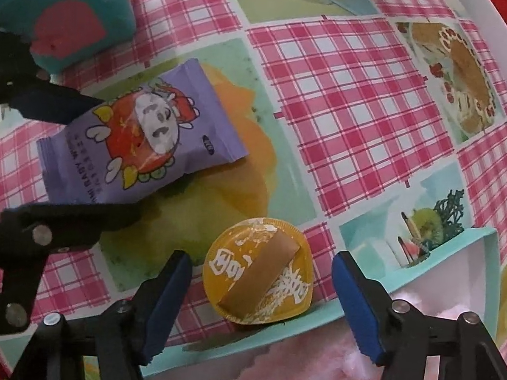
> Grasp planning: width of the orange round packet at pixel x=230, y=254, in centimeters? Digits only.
4.9
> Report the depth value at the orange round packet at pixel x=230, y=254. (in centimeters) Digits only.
10.8
